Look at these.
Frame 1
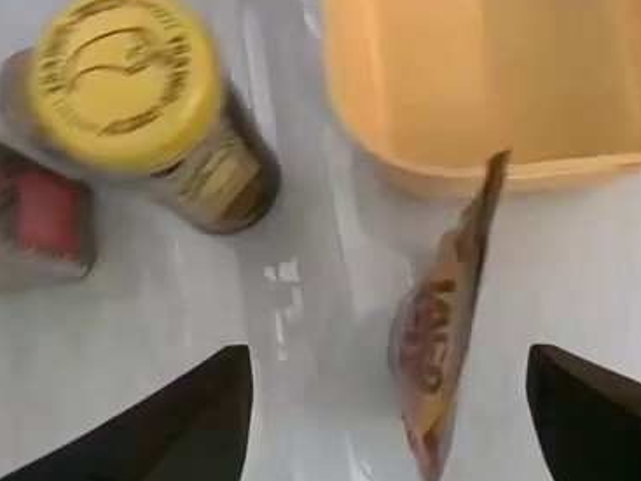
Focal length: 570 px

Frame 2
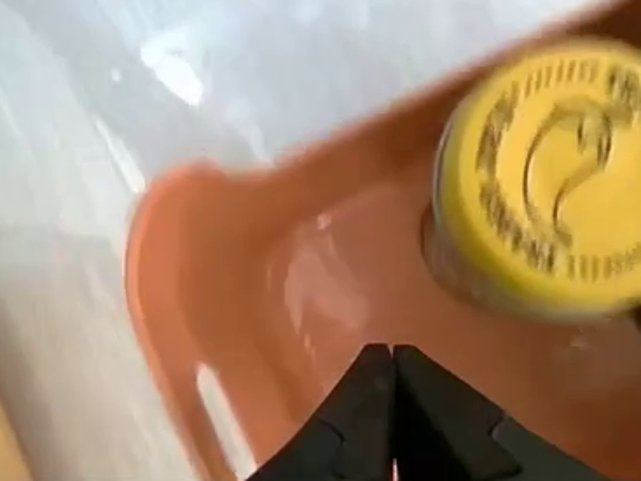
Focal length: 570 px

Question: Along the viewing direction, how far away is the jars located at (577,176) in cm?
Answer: From where the picture was taken, the jars located at (577,176) is about 10cm away.

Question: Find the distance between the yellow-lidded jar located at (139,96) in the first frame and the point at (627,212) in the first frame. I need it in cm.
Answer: As the crow flies, the yellow-lidded jar located at (139,96) in the first frame to the point at (627,212) in the first frame is 20cm.

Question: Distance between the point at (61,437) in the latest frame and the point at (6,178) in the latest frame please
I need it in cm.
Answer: The distance separating the point at (61,437) in the latest frame and the point at (6,178) in the latest frame is roughly 11cm.

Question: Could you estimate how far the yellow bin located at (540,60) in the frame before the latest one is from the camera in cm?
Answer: Seen from the camera, the yellow bin located at (540,60) in the frame before the latest one lies at a depth of 25cm.

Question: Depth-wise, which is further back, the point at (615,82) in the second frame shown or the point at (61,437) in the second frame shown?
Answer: Depth comparison of the point at (615,82) in the second frame shown and the point at (61,437) in the second frame shown: the farther is the point at (61,437) in the second frame shown.

